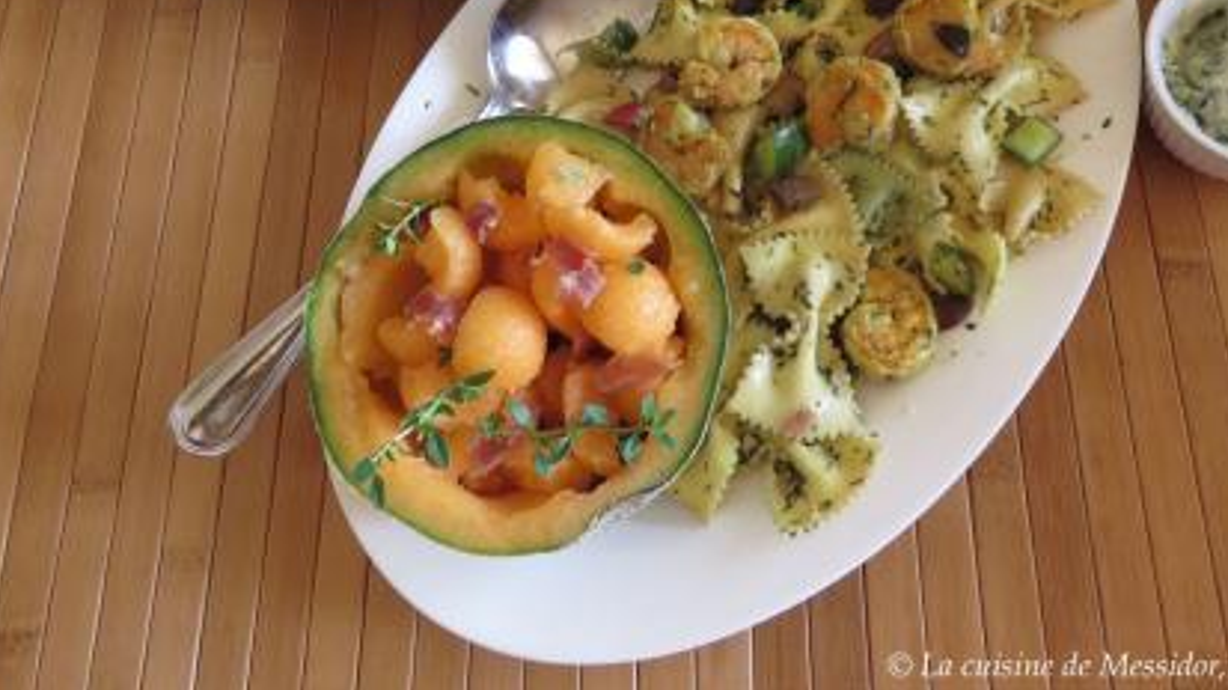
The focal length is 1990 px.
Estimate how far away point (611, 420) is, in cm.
57.2
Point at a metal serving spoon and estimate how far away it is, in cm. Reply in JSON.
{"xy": [512, 87], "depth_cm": 64.7}
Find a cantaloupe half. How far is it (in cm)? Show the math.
Location: (379, 417)
Edge pixels: (385, 507), (658, 171)
Size in the image = sqrt((658 - 385)^2 + (507 - 171)^2) = 433 px
True size ≈ 12.6 cm
Depth = focal length * true size / size in the image = 1990 * 12.6 / 433 = 57.9 cm
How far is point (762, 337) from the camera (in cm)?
60.8
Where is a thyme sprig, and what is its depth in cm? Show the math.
Location: (572, 432)
Edge pixels: (483, 432), (664, 429)
Size in the image = sqrt((664 - 483)^2 + (432 - 429)^2) = 181 px
True size ≈ 5.1 cm
Depth = focal length * true size / size in the image = 1990 * 5.1 / 181 = 56.1 cm
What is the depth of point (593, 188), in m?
0.583
